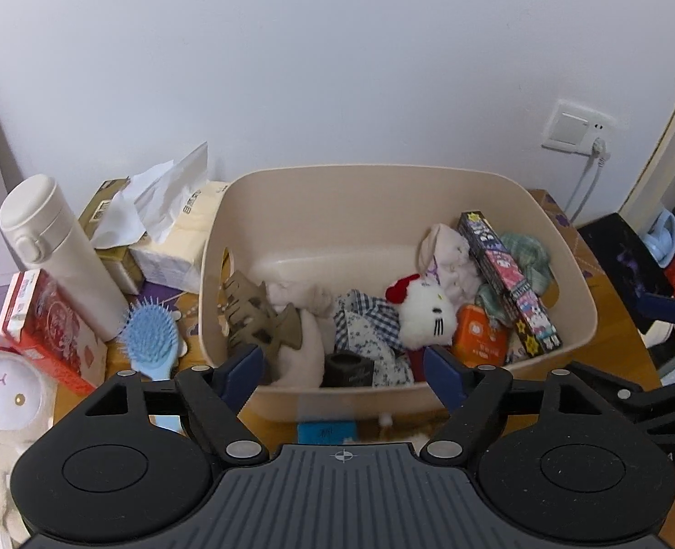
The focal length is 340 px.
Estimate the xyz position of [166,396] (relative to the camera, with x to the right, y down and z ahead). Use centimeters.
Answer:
(-5.0, 3.5, 8.5)

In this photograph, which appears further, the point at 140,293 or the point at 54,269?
the point at 140,293

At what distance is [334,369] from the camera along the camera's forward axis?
25.3cm

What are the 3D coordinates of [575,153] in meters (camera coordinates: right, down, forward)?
(0.395, -0.202, 0.437)

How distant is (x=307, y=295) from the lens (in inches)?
10.79

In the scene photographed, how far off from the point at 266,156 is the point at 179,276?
181 mm

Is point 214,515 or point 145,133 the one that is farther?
point 145,133

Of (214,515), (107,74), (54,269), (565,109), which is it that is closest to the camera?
(214,515)

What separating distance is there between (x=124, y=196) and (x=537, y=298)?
44.4 cm

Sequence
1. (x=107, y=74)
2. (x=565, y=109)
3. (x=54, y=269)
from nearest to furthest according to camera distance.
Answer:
(x=54, y=269) → (x=107, y=74) → (x=565, y=109)

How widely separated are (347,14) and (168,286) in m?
0.349

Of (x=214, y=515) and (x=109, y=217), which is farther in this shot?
(x=109, y=217)

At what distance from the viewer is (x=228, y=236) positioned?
0.281 metres

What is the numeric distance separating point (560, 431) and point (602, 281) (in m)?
0.465

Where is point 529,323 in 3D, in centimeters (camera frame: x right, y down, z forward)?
(15.1, 3.9, 23.5)

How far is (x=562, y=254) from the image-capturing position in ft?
0.848

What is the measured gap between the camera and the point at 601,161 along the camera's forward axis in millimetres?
451

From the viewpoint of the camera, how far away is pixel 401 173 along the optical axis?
12.11 inches

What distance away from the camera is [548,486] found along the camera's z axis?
4.4 centimetres

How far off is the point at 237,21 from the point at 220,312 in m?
0.286

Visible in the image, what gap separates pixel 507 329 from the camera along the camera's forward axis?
11.11 inches

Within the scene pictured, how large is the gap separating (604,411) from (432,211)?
296 mm

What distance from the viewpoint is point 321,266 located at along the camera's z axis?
364 millimetres
